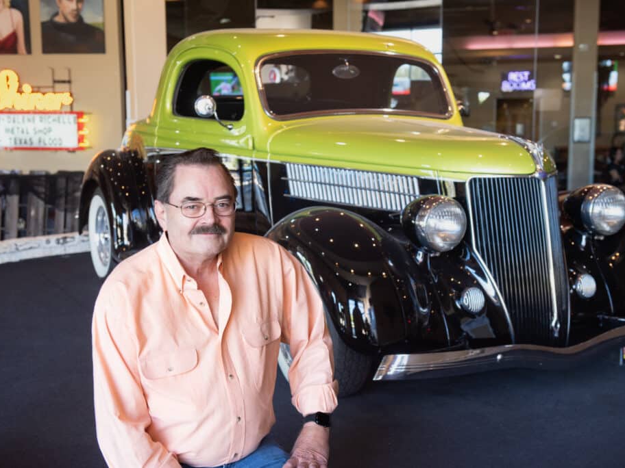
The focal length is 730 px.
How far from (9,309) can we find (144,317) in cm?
355

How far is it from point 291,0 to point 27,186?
475 cm

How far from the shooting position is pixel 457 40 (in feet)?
35.1

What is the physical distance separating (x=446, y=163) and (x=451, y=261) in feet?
1.55

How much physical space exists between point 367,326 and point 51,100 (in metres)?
9.18

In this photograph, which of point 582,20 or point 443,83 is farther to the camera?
point 582,20

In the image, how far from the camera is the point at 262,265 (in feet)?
6.56

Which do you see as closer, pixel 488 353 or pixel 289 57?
pixel 488 353

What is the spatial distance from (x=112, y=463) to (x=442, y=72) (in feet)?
12.1

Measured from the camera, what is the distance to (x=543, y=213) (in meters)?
3.24

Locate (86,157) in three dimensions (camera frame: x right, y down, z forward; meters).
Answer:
(-3.38, -1.15, 10.95)

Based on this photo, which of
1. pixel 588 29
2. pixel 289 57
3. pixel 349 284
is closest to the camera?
pixel 349 284

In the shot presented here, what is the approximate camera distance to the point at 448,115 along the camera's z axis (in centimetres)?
458

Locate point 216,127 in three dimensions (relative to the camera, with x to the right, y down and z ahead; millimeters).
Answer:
(-567, -628, 4328)

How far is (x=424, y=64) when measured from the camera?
4.71 metres

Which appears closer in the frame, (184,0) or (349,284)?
(349,284)

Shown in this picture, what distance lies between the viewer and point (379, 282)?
288 centimetres

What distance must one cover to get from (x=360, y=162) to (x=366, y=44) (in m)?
1.19

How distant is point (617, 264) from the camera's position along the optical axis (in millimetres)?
3404

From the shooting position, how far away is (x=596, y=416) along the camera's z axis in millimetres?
3103

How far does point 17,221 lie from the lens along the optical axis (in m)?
8.11

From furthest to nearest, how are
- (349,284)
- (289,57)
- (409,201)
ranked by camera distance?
1. (289,57)
2. (409,201)
3. (349,284)

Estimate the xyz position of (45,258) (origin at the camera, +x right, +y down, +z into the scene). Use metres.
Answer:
(-2.49, 0.23, 6.85)
